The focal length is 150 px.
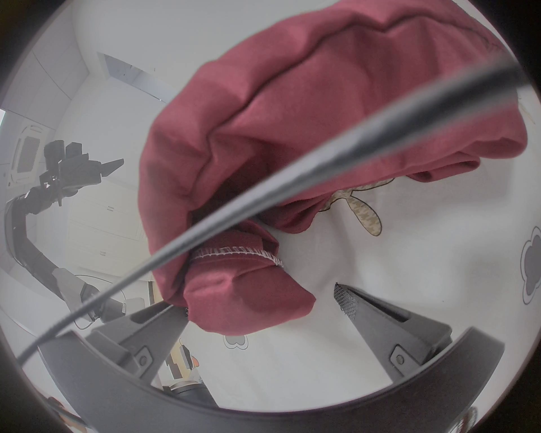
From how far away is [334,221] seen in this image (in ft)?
0.345

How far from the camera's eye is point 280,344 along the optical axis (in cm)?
9.9

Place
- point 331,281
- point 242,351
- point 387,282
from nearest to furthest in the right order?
point 387,282 < point 331,281 < point 242,351

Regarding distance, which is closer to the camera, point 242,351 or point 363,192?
point 363,192

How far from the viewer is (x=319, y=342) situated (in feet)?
0.268

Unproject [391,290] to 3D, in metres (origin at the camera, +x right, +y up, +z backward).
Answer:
(0.072, -0.044, -0.066)

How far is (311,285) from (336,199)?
6.9 centimetres

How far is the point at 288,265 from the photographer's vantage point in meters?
0.121

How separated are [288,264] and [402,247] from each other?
8.6 cm

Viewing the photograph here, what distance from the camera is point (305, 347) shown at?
86 mm

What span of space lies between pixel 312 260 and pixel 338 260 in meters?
0.020

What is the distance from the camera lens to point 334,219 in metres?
0.105

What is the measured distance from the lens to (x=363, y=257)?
8.4 centimetres

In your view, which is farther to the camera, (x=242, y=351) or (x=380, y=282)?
(x=242, y=351)

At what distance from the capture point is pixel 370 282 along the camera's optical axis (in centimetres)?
7.6

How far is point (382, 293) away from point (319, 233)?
0.201ft

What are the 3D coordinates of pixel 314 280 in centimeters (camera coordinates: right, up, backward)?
(3.3, -4.8, -10.2)

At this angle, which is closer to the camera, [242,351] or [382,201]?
[382,201]

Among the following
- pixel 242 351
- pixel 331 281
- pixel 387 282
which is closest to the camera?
pixel 387 282

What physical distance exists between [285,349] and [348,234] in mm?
106

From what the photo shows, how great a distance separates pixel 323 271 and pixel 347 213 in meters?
0.046

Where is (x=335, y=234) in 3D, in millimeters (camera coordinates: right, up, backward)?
(48, -13, -102)

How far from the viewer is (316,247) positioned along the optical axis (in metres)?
0.109
